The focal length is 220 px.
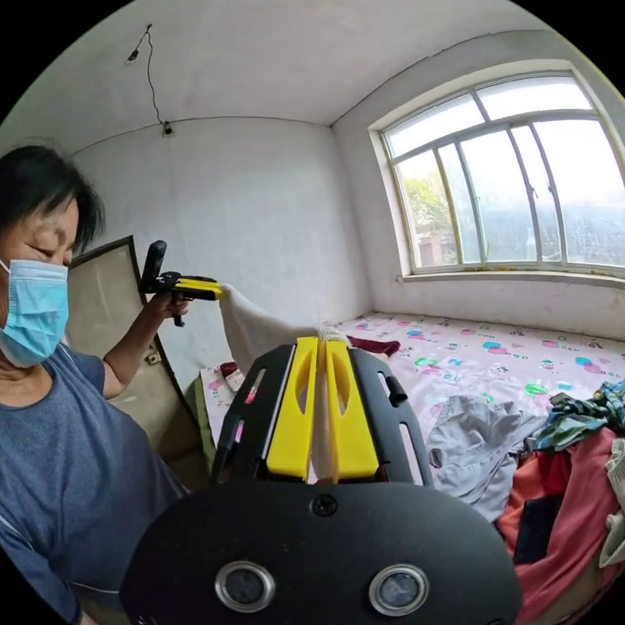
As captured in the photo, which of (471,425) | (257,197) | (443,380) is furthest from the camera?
(257,197)

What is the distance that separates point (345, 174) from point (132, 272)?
3.332 metres

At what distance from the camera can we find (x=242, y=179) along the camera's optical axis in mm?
2422

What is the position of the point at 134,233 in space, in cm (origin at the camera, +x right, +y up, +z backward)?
(-196.7, 93.1, -187.4)

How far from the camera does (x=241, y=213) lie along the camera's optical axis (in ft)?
8.055

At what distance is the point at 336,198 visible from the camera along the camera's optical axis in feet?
10.233

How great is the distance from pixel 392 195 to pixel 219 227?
2387 millimetres

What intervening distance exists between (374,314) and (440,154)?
8.334 ft

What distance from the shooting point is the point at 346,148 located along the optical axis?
10.029 ft

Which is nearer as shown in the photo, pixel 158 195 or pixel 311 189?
pixel 158 195

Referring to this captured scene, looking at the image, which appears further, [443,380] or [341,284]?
[341,284]

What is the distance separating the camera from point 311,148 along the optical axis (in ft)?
9.434

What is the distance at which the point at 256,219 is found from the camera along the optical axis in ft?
8.367

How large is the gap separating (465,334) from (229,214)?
2.920 m

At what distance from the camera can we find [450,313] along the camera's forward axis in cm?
235.1

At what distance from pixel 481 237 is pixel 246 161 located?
9.968ft

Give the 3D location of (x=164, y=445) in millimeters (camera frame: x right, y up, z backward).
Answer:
(-1850, -1567, -1975)

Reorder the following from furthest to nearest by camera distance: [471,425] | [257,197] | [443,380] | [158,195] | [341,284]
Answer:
[341,284] → [257,197] → [158,195] → [443,380] → [471,425]

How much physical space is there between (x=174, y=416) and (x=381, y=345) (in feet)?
8.115

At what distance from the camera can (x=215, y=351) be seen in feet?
7.859

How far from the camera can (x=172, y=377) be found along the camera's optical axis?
2147 millimetres

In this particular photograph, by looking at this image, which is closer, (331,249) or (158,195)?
(158,195)

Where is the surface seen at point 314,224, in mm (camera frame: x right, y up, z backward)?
(22, 1243, -2953)
